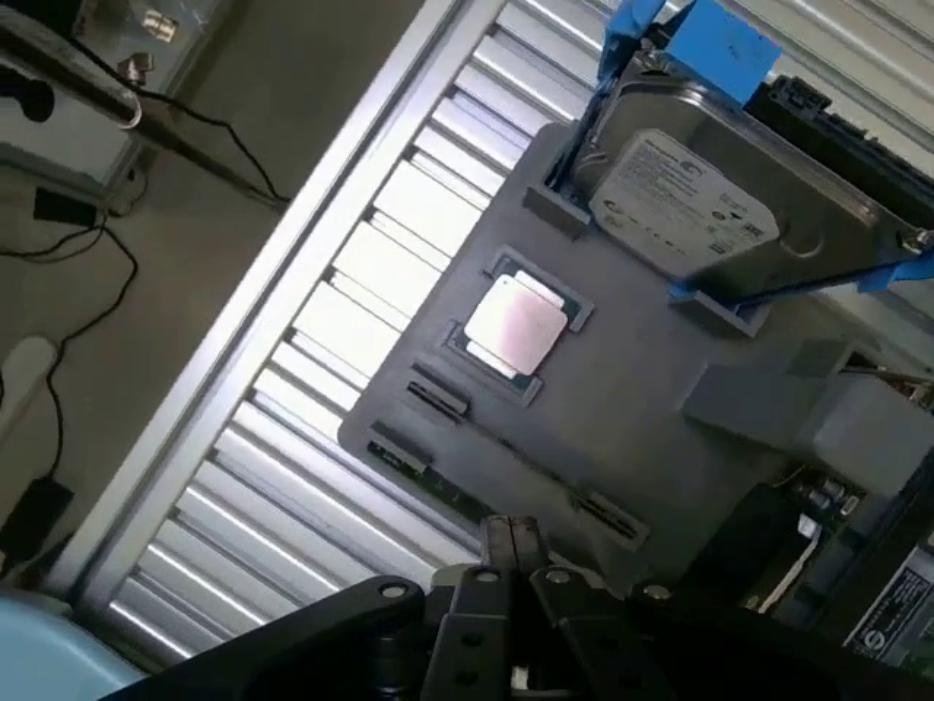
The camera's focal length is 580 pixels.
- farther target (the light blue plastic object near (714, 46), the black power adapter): The black power adapter.
